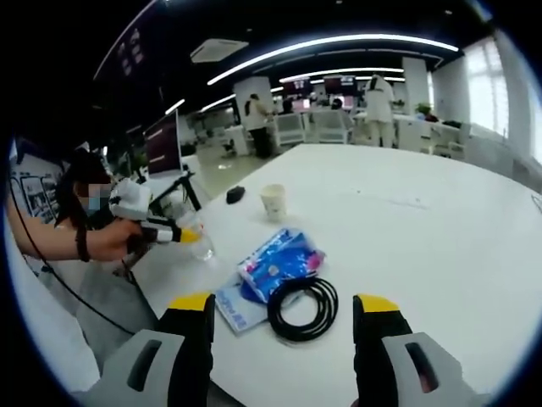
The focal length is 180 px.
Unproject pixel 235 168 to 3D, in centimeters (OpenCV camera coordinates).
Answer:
(-90.4, -88.0, 347.2)

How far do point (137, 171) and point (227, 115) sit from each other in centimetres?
429.3

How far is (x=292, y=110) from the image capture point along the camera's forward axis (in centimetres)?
312.7

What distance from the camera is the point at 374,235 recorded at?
1.202ft

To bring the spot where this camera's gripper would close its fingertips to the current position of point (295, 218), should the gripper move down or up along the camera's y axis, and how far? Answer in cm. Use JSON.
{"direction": "up", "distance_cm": 3.8}

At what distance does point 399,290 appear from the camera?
24.1 centimetres

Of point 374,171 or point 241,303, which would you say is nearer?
point 241,303

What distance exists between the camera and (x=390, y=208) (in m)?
0.432

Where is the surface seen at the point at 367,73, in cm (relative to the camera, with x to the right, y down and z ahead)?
(273.4, -429.3, 379.6)

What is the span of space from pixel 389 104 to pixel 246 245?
2812 mm

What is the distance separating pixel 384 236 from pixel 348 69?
19.458 feet

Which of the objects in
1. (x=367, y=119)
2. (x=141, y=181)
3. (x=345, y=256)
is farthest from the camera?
(x=367, y=119)

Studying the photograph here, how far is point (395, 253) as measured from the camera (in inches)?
12.19

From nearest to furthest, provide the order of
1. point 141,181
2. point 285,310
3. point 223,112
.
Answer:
point 285,310
point 141,181
point 223,112

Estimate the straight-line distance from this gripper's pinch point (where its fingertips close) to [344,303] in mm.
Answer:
186

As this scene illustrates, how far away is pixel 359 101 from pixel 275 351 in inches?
149.73

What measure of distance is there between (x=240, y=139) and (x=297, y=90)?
175.9cm

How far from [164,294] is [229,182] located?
2670 millimetres

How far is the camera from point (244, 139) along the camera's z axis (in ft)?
12.838

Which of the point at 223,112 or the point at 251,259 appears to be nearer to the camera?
the point at 251,259

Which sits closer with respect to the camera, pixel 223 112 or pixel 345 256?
pixel 345 256

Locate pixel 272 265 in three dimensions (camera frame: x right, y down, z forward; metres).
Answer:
(-0.013, 0.097, 0.313)

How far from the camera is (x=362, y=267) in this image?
305 millimetres

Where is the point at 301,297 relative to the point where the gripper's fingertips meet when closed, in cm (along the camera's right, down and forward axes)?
(2.6, 9.2, 15.6)

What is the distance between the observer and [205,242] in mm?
377

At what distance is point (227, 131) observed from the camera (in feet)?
13.396

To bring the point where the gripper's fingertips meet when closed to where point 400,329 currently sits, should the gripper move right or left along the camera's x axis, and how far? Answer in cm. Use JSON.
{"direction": "right", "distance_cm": 4.5}
